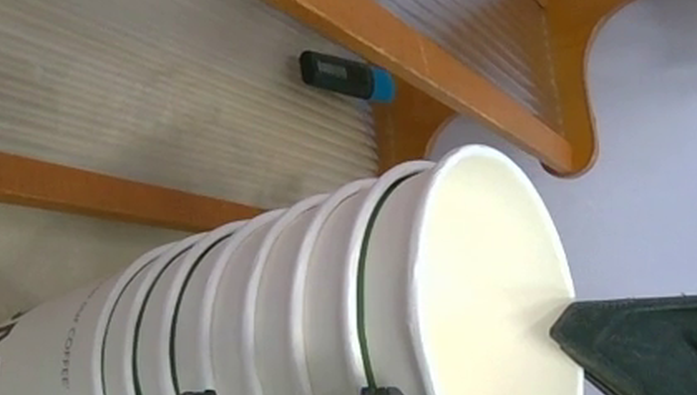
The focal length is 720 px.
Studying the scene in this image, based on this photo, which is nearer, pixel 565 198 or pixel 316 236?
pixel 316 236

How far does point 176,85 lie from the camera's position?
0.42m

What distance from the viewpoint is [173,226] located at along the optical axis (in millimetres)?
364

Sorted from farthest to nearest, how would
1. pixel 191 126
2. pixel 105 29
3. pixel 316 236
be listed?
pixel 191 126 → pixel 105 29 → pixel 316 236

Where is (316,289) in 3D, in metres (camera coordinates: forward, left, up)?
(0.162, 0.007, -0.021)

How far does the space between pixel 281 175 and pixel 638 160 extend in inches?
10.71

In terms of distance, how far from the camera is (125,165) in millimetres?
374

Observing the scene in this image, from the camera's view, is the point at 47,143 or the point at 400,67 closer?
the point at 400,67

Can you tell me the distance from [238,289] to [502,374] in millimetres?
77

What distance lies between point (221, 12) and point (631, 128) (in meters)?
0.31

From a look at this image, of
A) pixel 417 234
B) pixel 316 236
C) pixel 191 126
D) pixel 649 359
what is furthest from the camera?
pixel 191 126

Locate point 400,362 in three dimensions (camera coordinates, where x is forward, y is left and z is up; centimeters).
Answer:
(14.4, -1.1, -3.4)

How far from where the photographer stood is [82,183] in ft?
1.05

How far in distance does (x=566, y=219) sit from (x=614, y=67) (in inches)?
4.87

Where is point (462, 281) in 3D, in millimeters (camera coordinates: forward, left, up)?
(199, -32, -24)

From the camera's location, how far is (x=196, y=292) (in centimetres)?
18.8

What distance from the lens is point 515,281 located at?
20.3cm

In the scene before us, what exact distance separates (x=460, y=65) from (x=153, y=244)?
0.602 feet

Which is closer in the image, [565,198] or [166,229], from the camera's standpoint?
[166,229]

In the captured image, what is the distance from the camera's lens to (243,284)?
178 mm

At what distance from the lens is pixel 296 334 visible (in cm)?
16.0

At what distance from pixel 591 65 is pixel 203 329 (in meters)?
0.45

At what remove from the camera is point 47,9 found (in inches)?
13.93
